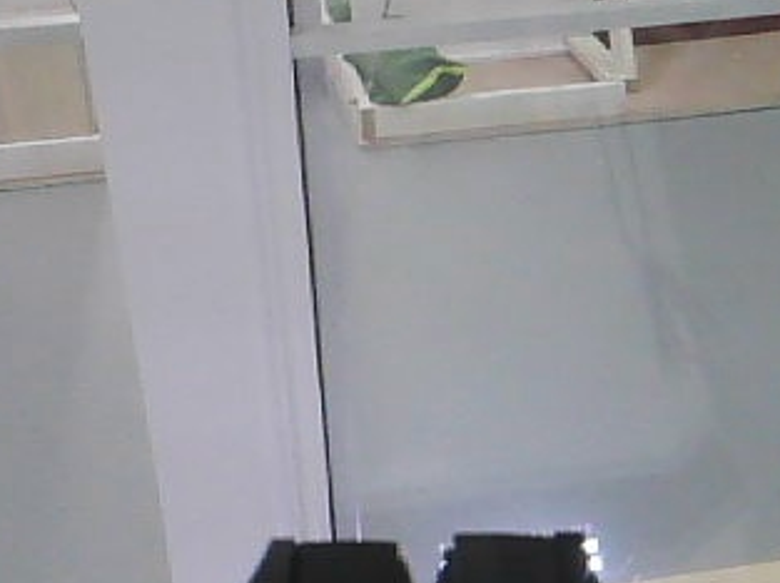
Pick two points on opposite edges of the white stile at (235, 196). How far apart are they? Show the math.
True span: about 7.6 cm
Opposite edges: (114, 209), (302, 189)
Span in pixels = sqrt((302 - 114)^2 + (209 - 189)^2) = 189 px
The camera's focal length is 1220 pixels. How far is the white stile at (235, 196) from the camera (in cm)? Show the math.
Distance = focal length * true span / span in pixels = 1220 * 7.6 / 189 = 49.1 cm
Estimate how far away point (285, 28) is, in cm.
47.6
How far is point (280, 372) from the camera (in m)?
0.55
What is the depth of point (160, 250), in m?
0.51
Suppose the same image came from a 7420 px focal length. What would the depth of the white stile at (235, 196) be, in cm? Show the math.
Distance = focal length * true span / span in pixels = 7420 * 7.6 / 189 = 298.4 cm
